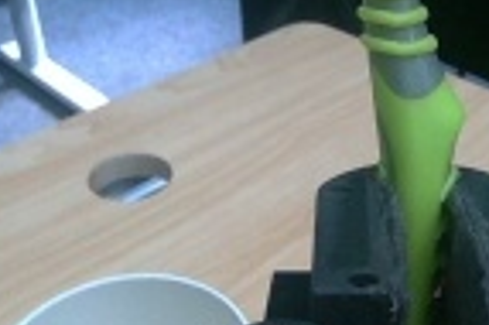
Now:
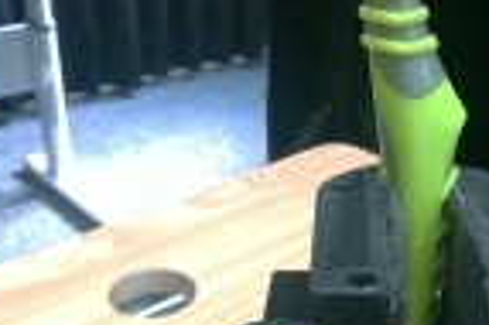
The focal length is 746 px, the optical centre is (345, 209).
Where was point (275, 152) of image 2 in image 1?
[250, 32]
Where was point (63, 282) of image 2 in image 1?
[43, 170]
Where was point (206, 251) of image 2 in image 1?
[181, 134]
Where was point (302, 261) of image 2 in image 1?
[274, 141]
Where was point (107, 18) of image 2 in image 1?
out of view
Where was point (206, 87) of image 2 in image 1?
out of view
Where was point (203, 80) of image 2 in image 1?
out of view
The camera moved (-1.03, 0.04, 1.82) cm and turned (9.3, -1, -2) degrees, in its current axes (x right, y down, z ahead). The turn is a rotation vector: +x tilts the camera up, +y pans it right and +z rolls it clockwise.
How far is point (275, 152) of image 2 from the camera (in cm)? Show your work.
Match in image 1: (250, 32)
Lens distortion: small
With the camera's turn undone = (250, 32) rotated by (-9.3, 1, 2) degrees = (269, 154)
Parallax in x = 269 − 275 = -6 px, too small to triangulate
Depth ≈ 158.2 cm
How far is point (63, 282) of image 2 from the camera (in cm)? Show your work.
Match in image 1: (43, 170)
Lens distortion: small
With the camera's turn undone = (43, 170) rotated by (-9.3, 1, 2) degrees = (56, 281)
Parallax in x = 56 − 63 = -7 px, too small to triangulate
Depth ≈ 43.7 cm
